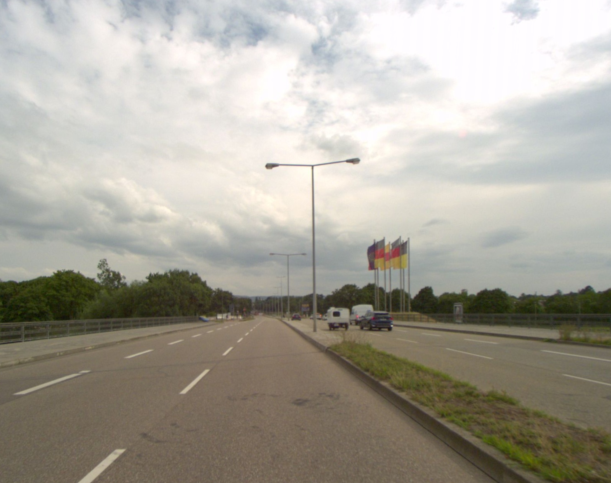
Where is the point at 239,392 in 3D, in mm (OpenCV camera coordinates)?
(-1399, 3104, 7299)

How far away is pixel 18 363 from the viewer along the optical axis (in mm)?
11249

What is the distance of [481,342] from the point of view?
67.9 feet

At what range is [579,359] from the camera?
14004 millimetres

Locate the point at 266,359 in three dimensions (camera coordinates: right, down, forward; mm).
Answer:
(-1399, 4053, 12422)

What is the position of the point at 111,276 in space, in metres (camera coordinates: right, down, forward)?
(-39.53, 6.80, 71.82)

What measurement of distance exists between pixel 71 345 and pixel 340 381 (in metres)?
15.6

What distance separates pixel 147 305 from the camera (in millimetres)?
52554

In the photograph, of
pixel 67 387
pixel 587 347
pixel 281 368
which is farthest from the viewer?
pixel 587 347

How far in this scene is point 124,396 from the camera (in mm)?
7032

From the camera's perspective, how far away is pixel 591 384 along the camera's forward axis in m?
9.05

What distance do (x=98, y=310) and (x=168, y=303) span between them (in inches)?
619

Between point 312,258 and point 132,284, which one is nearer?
point 312,258

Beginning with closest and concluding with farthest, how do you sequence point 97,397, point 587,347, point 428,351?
point 97,397 → point 428,351 → point 587,347

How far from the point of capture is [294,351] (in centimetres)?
1487

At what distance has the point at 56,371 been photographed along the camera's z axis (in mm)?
10477

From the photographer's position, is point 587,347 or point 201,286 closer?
point 587,347

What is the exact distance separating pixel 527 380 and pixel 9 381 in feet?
44.3

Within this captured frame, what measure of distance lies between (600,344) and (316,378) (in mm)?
15176

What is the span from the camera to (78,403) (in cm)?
651

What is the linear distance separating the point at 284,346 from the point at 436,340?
9149 millimetres

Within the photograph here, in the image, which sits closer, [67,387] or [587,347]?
[67,387]

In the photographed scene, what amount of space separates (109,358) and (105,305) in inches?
2171
